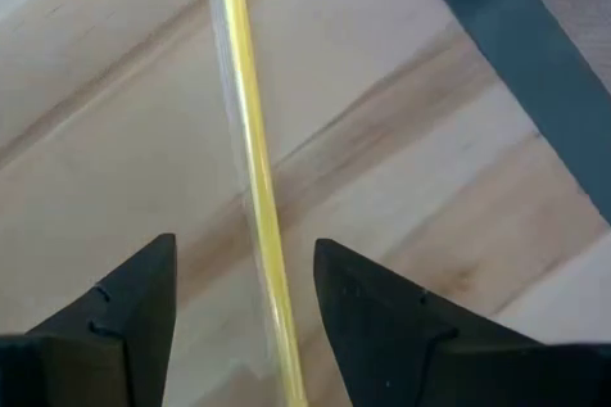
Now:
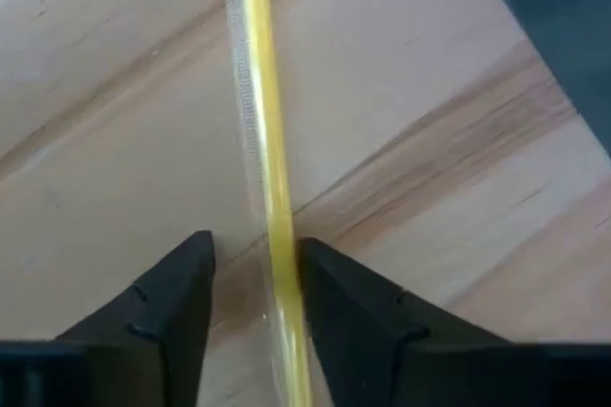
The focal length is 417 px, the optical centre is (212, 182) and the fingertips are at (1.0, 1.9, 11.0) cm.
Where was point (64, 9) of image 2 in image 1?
[73, 7]
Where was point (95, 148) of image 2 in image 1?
[102, 119]
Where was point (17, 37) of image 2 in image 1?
[35, 31]
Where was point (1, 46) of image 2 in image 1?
[22, 39]
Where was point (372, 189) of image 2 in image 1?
[335, 146]
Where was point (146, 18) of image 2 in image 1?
[143, 11]
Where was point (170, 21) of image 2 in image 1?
[162, 12]
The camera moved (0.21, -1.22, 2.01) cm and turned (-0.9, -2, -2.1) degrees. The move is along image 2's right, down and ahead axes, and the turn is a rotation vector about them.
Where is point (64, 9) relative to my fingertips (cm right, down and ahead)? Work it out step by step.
Same point in image 1: (73, 7)
Lens distortion: small
With the camera's turn undone = (73, 7) rotated by (0.9, 2, 2.1) degrees = (95, -4)
Shift in x = 95 - 64 = 31 px
Pixels from centre = 95 - 212 = -117 px
Depth = (focal length * move right - pixels from centre * move ahead) / shift = (417 * 0.21 - (-117) * 2.01) / 31 = (87.57 - (-235.17)) / 31 = 322.74 / 31 = 10.4 cm
Right of the camera = (x - centre x) * depth / focal length = (64 - 212) * 10.4 / 417 = -3.7 cm
Down from the camera = (y - centre y) * depth / focal length = (9 - 182) * 10.4 / 417 = -4.3 cm
Offset = (right, down, depth) - fingertips = (-3.7, -4.3, 10.4) - (1.0, 1.9, 11.0) = (-4.7, -6.2, -0.6) cm
Between the fingers? no
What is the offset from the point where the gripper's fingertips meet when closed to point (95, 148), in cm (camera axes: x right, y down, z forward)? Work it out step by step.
Same point in image 1: (102, 119)
Lens distortion: small
With the camera's turn undone = (102, 119) rotated by (0.9, 2, 2.1) degrees = (120, 109)
Shift in y = 109 - 148 = -39 px
Pixels from centre = 109 - 182 = -73 px
Depth = (focal length * move down - pixels from centre * move ahead) / shift = (417 * (-1.22) - (-73) * 2.01) / (-39) = (-508.74 - (-146.73)) / (-39) = -362.01 / (-39) = 9.3 cm
Right of the camera = (x - centre x) * depth / focal length = (95 - 212) * 9.3 / 417 = -2.6 cm
Down from the camera = (y - centre y) * depth / focal length = (148 - 182) * 9.3 / 417 = -0.8 cm
Offset = (right, down, depth) - fingertips = (-2.6, -0.8, 9.3) - (1.0, 1.9, 11.0) = (-3.6, -2.7, -1.7) cm
Between the fingers? no
